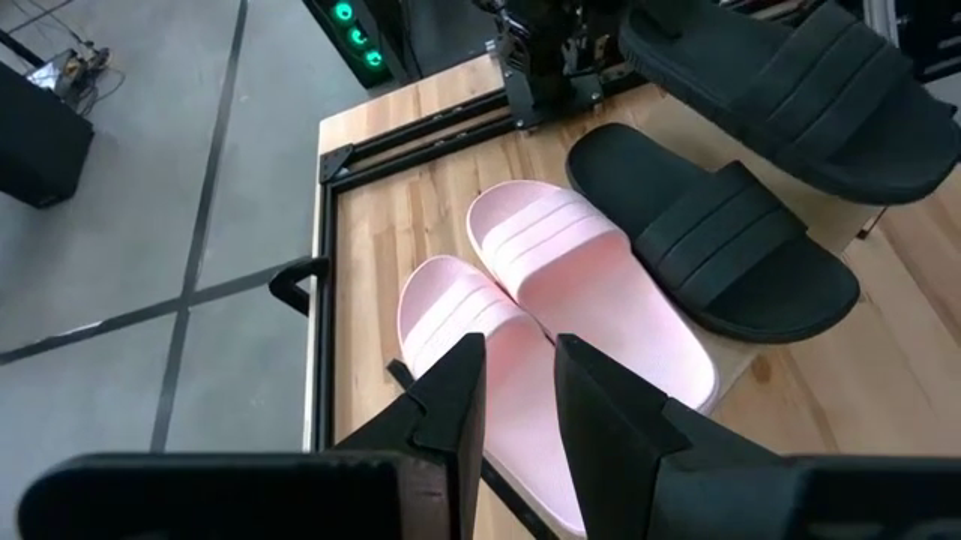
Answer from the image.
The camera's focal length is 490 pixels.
what length is the shelved black slide at pixel (756, 282)
In m, please. Probably 0.226 m.
Width across the shelved black slide at pixel (756, 282), please. In m, please. I'd put it at 0.093 m.
